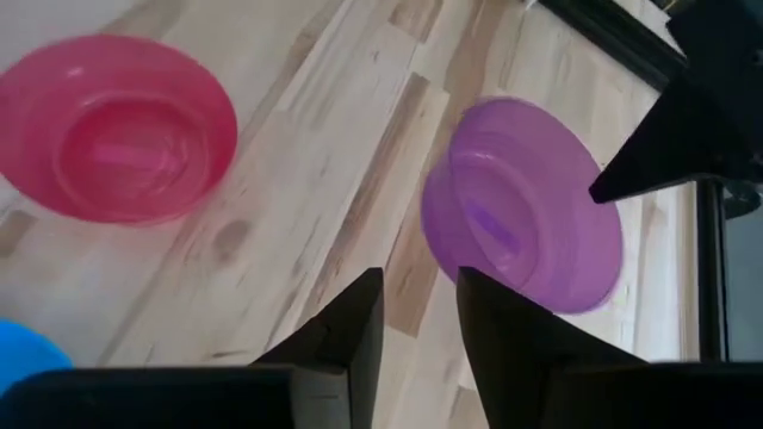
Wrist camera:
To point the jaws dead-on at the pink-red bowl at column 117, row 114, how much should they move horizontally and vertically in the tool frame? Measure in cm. left by 19.2 cm and up by 3.0 cm
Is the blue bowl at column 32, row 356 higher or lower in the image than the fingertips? lower
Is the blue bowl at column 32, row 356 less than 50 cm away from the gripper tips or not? yes
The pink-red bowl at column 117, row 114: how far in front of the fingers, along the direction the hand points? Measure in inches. approximately 6.5 in
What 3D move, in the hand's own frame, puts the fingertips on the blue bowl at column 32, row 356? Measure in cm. left by 17.6 cm, down by 6.7 cm and forward by 4.8 cm
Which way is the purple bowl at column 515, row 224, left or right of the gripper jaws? right
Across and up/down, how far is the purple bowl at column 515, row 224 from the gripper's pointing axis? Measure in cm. right by 6.5 cm and down by 3.1 cm
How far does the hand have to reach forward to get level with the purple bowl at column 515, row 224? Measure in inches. approximately 4.8 in
